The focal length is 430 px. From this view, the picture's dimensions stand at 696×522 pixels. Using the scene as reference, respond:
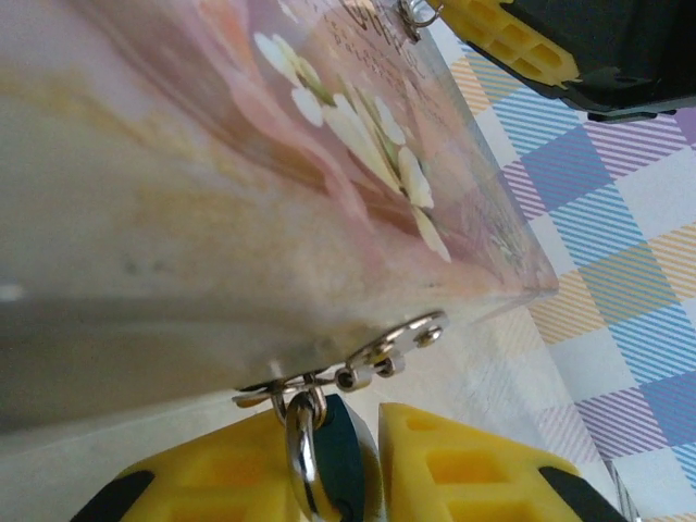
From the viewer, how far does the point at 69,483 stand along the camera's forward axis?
8.6cm

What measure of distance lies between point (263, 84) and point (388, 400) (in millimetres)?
164

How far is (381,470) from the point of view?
0.079 m

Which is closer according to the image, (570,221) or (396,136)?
(396,136)

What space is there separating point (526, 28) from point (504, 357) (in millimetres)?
318

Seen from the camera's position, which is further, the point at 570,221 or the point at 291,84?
the point at 570,221

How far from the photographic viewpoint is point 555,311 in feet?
2.016

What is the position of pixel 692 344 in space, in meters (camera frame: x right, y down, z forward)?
(0.450, 0.105, 0.543)

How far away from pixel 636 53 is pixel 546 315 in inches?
22.34

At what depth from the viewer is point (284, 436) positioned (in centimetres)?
7.3

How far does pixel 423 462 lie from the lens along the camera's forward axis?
6.5 cm

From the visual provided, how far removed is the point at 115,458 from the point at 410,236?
0.268 ft

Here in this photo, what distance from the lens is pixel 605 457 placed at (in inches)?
23.72

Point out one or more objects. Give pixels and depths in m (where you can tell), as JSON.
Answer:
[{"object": "tiny dark blue-green padlock", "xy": [339, 457], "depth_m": 0.075}, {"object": "metal hasp", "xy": [394, 344]}]

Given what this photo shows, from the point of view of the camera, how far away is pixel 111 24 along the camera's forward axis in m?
0.044

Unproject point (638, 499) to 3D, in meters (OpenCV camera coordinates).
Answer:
(0.414, 0.331, 0.589)

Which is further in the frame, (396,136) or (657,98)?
(657,98)

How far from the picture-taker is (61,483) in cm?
8.5
